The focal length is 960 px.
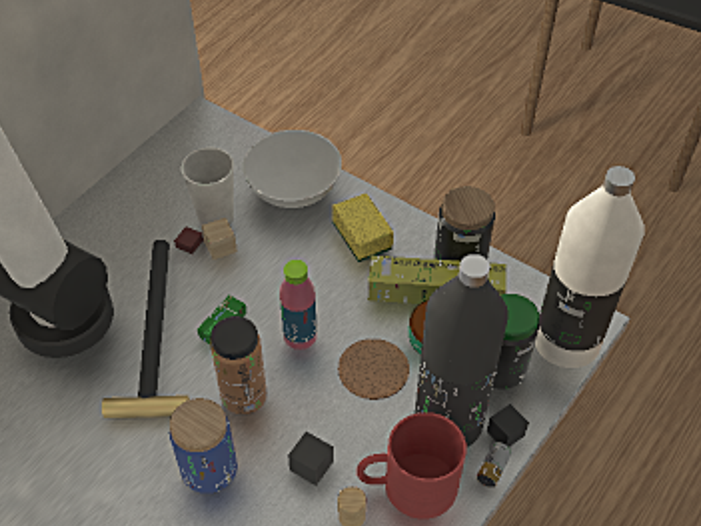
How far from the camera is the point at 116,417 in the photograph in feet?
4.001

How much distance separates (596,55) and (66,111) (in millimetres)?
1710

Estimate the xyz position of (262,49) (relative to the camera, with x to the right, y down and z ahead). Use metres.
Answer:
(-0.244, -0.587, 2.701)

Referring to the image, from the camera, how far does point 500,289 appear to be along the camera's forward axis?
1313 millimetres

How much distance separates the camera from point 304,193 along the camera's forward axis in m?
1.481

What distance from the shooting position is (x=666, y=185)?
2370mm

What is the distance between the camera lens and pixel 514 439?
1200 millimetres

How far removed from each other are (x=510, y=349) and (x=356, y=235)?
0.306 metres

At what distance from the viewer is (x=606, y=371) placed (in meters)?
2.032

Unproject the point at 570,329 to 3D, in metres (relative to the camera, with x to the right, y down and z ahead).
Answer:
(0.274, 0.083, 1.222)

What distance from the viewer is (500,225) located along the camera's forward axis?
2.289 meters

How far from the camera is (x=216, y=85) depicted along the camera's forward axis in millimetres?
2607

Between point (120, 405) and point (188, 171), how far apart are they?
366 mm
